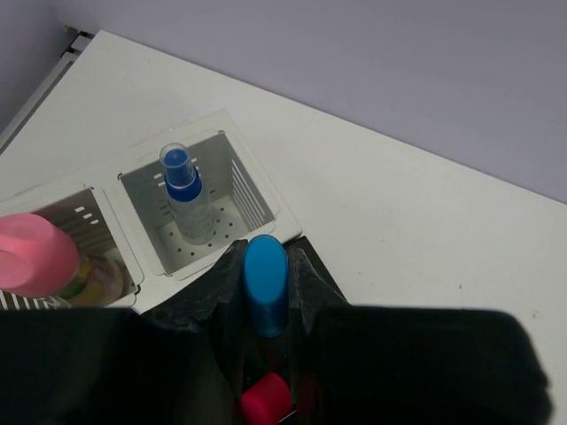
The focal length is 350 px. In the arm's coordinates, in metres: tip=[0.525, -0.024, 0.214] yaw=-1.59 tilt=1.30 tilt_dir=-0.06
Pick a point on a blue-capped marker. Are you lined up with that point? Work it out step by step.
Blue-capped marker: pixel (264, 256)
Where the gripper would land, going straight down: (269, 254)
Offset right in the image ≈ -0.004 m
Offset up in the image ≈ -0.008 m
Image right, in the arm's axes = (cos(yaw), sin(yaw)) = (cos(-1.59), sin(-1.59)) = (-0.019, -1.000)
Image up, in the arm's axes = (-sin(yaw), cos(yaw)) = (1.000, -0.019)
Move = offset right · image right + offset up · image up = -0.004 · (-0.019, -1.000) + (-0.008) · (1.000, -0.019) = (-0.008, 0.004) m
New position = tip + move = (0.525, -0.024) + (-0.008, 0.004) = (0.517, -0.020) m
Distance to move = √((-0.008)² + 0.004²) = 0.009 m
Lined up (within 0.02 m)? 0.009 < 0.02, so yes
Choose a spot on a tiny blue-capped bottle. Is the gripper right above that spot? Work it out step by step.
Tiny blue-capped bottle: pixel (188, 194)
Where the gripper would land, going straight down: (269, 254)
Offset right in the image ≈ -0.047 m
Offset up in the image ≈ 0.058 m
Image right, in the arm's axes = (cos(yaw), sin(yaw)) = (cos(-1.59), sin(-1.59)) = (-0.019, -1.000)
Image up, in the arm's axes = (-sin(yaw), cos(yaw)) = (1.000, -0.019)
Move = offset right · image right + offset up · image up = -0.047 · (-0.019, -1.000) + 0.058 · (1.000, -0.019) = (0.059, 0.046) m
New position = tip + move = (0.525, -0.024) + (0.059, 0.046) = (0.584, 0.022) m
Distance to move = √(0.059² + 0.046²) = 0.075 m
Lined up (within 0.02 m)? 0.075 ≥ 0.02, so no
